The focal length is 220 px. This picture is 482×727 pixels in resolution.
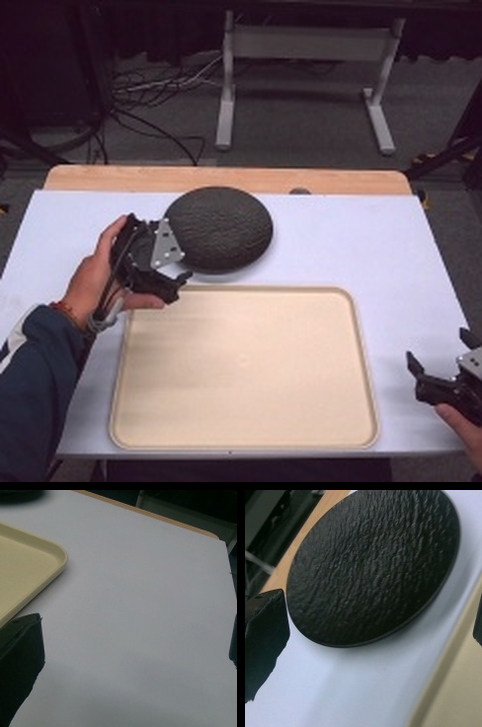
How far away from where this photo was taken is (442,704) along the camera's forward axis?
6.14 inches

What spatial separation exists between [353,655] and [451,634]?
0.319 ft

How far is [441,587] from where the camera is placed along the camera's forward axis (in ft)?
0.588

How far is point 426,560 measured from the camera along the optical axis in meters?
0.199

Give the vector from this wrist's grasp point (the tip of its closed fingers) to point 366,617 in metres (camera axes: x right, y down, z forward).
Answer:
(-0.003, 0.013, 0.096)

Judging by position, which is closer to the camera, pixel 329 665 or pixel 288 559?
pixel 329 665

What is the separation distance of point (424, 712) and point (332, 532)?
0.780 ft

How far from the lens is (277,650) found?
86 mm

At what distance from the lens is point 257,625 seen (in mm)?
74

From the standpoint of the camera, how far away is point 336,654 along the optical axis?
227mm

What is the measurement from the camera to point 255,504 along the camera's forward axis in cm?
145.6

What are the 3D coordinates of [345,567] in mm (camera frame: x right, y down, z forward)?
(-22, -49, 256)

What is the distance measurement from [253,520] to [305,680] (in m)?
1.565

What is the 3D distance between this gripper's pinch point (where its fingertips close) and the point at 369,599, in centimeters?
10.7

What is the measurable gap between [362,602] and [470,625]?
0.102 meters

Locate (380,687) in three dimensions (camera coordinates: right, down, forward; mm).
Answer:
(15, 69, 188)

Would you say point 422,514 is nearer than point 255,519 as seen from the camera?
Yes

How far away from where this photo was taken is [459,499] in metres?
0.233

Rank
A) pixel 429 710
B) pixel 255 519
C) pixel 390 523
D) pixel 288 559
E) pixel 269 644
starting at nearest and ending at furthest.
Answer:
pixel 269 644, pixel 429 710, pixel 390 523, pixel 288 559, pixel 255 519

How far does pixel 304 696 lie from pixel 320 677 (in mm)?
27

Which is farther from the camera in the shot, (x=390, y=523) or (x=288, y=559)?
(x=288, y=559)

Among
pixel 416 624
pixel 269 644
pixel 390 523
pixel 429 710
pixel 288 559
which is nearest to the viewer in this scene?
pixel 269 644

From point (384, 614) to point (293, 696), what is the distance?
137 mm

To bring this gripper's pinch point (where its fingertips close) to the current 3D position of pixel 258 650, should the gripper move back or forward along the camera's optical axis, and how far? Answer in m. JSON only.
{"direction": "back", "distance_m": 0.033}

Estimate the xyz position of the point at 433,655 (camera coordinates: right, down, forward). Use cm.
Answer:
(5.8, 3.9, 17.6)

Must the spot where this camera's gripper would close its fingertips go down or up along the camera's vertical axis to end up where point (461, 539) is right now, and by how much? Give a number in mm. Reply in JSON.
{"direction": "up", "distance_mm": 63}

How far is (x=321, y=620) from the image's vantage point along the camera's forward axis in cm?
22.7
